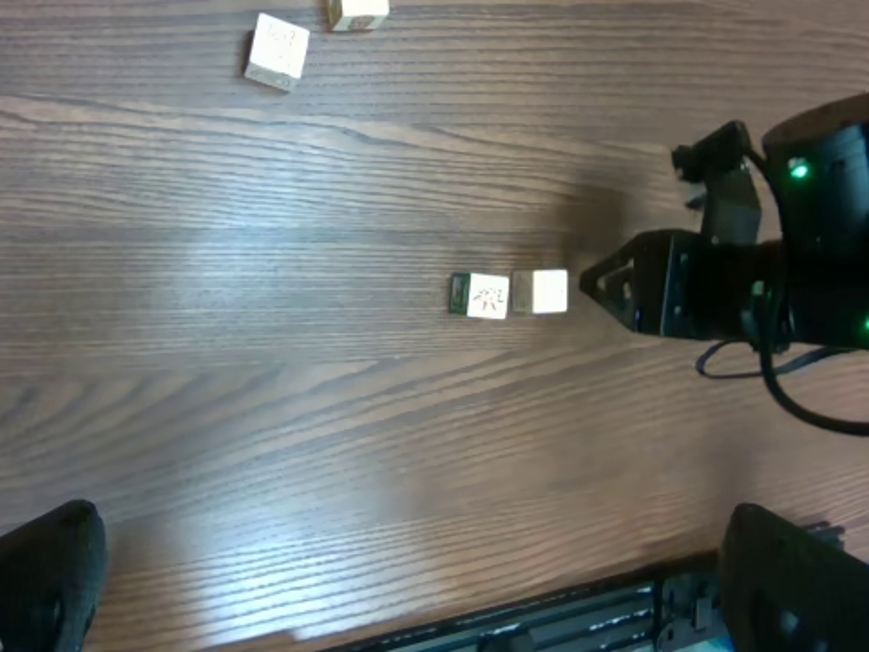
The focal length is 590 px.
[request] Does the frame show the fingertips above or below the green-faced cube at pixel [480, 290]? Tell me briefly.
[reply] The fingertips appear below the green-faced cube at pixel [480, 290] in the frame.
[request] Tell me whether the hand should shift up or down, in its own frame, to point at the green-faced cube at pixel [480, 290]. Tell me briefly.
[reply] Go down.
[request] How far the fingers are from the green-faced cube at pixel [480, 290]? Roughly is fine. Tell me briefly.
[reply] The gap is 0.32 meters.
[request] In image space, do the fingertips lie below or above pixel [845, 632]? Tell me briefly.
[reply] In the image, the fingertips are above pixel [845, 632].
